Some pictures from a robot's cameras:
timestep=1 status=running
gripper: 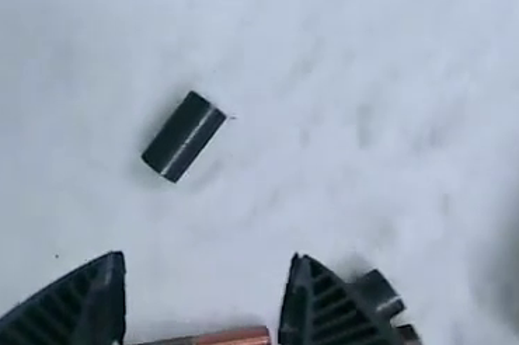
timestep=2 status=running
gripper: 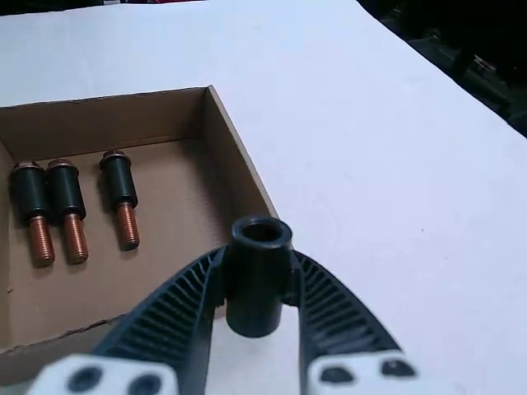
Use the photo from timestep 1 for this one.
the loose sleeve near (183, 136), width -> 0.7 inches
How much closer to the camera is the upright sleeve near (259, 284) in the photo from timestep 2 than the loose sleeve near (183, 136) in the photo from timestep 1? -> 4.9 inches
